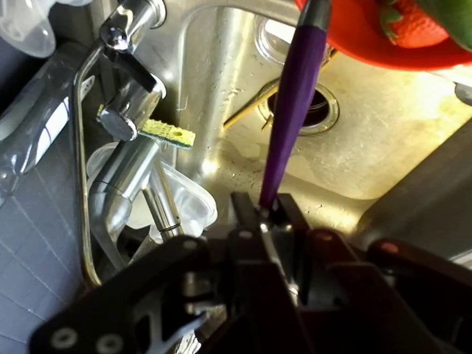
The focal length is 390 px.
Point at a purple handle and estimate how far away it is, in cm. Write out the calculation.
Position in the image: (292, 94)
Opposite edges: (277, 92), (311, 102)
Span in pixels = √((311 − 277)² + (102 − 92)²) = 35 px
Real span ≈ 1.3 cm
Distance = focal length × real span ÷ span in pixels = 390 × 1.3 ÷ 35 = 14.5 cm
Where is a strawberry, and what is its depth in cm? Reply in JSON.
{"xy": [415, 28], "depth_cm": 22.2}
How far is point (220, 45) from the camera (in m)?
0.49
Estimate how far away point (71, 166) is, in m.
0.63
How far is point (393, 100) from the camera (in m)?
0.49
